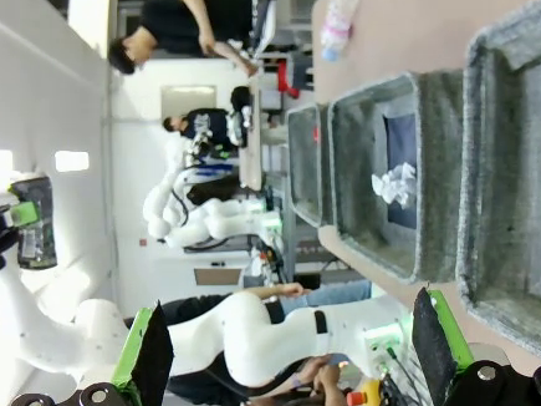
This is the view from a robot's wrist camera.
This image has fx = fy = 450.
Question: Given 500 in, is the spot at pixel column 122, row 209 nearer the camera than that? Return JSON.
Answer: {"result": true}

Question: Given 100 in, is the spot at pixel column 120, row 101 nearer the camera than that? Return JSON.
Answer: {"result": false}

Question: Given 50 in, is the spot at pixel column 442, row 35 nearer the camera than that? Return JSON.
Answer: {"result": true}

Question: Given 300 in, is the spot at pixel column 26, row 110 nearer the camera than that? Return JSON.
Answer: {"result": true}

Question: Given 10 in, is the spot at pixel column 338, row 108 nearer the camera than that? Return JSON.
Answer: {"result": false}

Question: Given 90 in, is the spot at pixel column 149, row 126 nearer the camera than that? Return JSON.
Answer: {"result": false}

